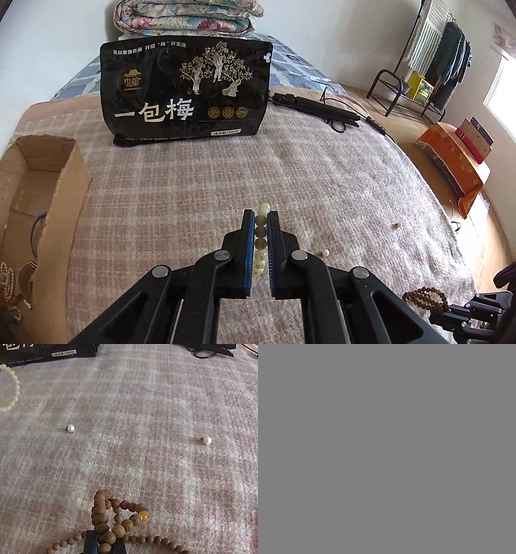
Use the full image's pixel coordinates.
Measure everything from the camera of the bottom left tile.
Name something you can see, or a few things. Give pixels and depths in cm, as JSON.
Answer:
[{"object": "pinkish-beige checked blanket", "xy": [171, 461], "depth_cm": 21.4}]

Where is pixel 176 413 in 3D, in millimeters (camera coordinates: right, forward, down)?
(57, 261, -42)

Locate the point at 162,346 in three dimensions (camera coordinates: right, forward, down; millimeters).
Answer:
(70, 412, -203)

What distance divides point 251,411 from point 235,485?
12.8cm

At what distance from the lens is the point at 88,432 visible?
0.245 m

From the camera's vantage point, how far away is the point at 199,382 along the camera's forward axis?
1.036 ft

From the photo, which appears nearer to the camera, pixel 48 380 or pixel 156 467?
pixel 156 467

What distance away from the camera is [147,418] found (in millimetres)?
260

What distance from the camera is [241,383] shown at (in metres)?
0.317

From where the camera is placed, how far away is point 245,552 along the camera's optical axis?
0.498 feet

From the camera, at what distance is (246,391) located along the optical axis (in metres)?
0.301

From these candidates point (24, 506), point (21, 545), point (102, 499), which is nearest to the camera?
point (102, 499)

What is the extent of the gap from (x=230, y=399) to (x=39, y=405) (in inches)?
10.28

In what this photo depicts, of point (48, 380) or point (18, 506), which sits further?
point (48, 380)

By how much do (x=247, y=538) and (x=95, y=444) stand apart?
17.2 cm

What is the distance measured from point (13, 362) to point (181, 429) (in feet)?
1.185

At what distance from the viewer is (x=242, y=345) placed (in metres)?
0.429

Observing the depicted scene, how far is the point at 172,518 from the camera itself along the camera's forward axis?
0.176 meters
